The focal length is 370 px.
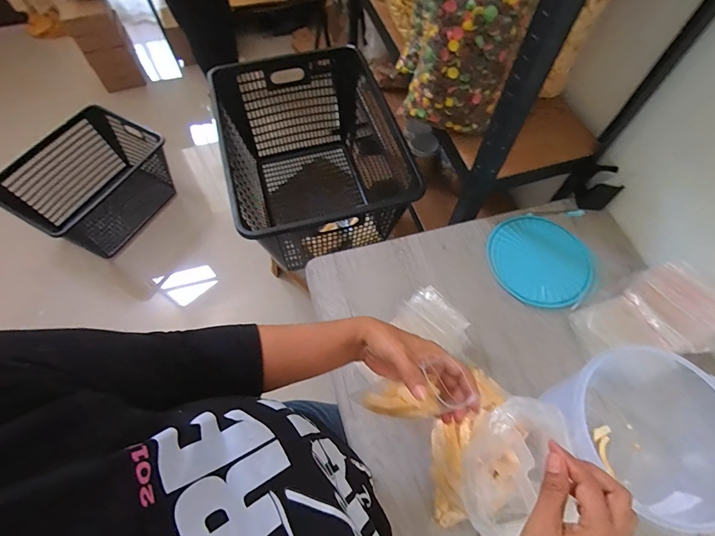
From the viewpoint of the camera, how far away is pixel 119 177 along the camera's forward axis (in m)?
1.696

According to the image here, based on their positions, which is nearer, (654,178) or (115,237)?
(654,178)

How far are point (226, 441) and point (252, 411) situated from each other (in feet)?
0.136

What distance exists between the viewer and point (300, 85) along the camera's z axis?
111.3cm

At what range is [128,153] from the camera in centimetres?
166.7

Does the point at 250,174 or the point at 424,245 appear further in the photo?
the point at 250,174

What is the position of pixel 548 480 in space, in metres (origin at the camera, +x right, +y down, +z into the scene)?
(0.165, 0.185, 0.321)

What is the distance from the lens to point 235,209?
2.604ft

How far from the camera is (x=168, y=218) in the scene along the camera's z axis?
5.850 ft

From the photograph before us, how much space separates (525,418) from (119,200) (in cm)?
162.4

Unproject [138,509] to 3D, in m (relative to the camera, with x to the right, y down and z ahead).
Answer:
(-0.107, 0.118, 0.181)

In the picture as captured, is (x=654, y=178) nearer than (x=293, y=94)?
Yes

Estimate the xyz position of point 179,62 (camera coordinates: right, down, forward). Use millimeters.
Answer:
(-1108, -1283, 2302)

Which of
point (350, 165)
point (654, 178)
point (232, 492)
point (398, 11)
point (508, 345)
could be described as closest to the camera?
point (232, 492)

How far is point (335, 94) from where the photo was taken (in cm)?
117.7

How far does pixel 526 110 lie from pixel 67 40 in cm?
252.6

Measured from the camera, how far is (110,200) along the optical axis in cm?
145.1

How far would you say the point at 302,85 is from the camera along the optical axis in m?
1.113

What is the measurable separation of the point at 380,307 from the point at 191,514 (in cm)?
54.4

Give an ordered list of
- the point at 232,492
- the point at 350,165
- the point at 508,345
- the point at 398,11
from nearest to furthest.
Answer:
the point at 232,492 < the point at 508,345 < the point at 398,11 < the point at 350,165

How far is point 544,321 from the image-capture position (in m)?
0.705

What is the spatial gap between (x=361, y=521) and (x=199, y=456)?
14.8cm

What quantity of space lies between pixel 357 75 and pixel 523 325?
915 mm
